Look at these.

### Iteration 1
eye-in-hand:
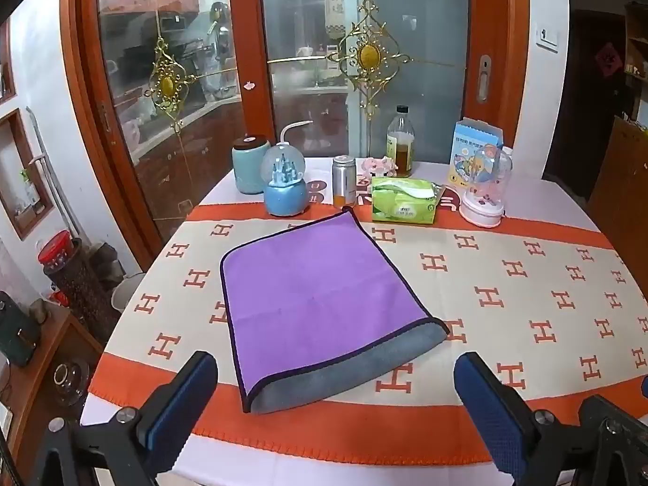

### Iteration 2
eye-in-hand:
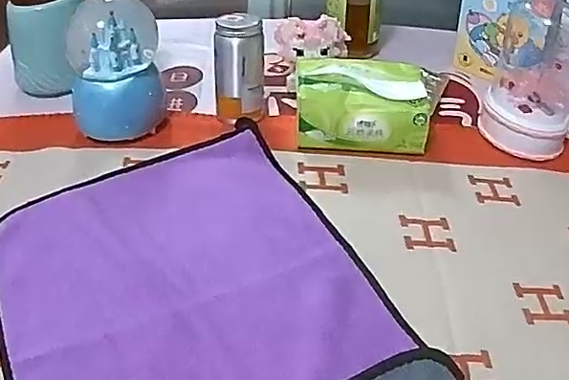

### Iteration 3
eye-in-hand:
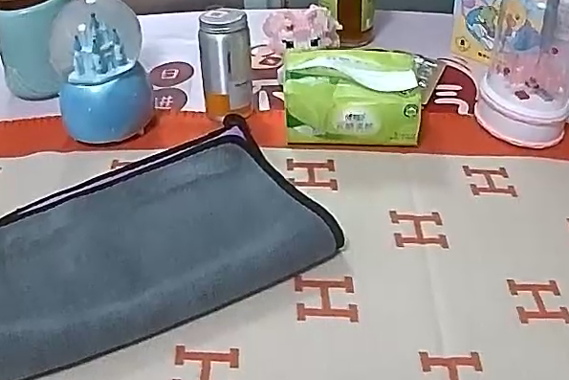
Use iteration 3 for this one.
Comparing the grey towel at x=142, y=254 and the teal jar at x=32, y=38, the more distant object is the teal jar.
